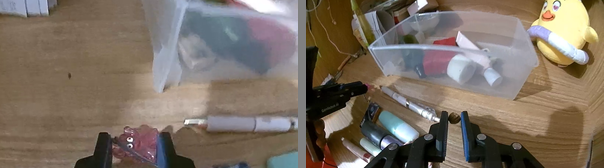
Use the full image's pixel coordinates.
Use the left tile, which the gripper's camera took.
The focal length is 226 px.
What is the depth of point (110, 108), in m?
0.160
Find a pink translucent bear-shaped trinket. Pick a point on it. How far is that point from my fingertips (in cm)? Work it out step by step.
Where the fingertips would meet: pixel (134, 142), depth ≈ 13.1 cm
Pink translucent bear-shaped trinket: pixel (135, 144), depth ≈ 13.8 cm
Forward = object depth − fingertip depth = 13.8 − 13.1 = 0.7 cm
Right of the fingertips ≈ 0.1 cm
Down from the fingertips ≈ 0.3 cm
Straight-line distance = √(forward² + right² + down²) = √(0.7² + 0.1² + 0.3²) = 0.8 cm
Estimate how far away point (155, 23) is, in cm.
17.4
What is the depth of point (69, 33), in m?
0.208
